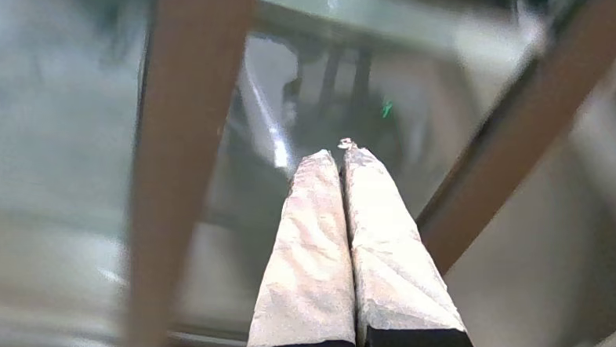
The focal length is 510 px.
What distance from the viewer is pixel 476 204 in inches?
27.72

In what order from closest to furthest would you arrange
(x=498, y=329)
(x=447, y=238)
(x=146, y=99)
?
(x=146, y=99), (x=447, y=238), (x=498, y=329)

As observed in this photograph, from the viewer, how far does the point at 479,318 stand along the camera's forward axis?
4.518 feet

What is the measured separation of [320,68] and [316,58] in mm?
13

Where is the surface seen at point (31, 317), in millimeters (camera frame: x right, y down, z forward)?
(-463, 241, 825)

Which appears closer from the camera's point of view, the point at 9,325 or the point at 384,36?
the point at 384,36

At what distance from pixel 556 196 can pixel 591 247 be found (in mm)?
212

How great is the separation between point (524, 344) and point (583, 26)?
1.078 m

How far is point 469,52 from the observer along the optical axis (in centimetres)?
53.8

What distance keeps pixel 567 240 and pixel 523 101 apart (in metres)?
1.293

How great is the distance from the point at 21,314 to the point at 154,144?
49.8 cm

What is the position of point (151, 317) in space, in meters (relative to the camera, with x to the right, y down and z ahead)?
(-0.244, 0.224, 0.776)

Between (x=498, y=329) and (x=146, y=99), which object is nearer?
(x=146, y=99)

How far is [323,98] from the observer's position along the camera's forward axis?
22.44 inches

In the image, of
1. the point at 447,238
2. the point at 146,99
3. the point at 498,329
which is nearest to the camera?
the point at 146,99

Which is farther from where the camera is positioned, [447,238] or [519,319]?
[519,319]

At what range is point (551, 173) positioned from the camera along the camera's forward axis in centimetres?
187.4

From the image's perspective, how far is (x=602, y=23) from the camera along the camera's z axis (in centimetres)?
52.0

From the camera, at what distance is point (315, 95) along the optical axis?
1.857 ft

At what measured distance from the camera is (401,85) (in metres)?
0.563

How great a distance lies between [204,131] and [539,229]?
145.8cm

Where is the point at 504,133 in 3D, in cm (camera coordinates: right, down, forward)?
(23.5, -4.8, 61.7)

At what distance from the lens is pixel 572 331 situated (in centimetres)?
143.4
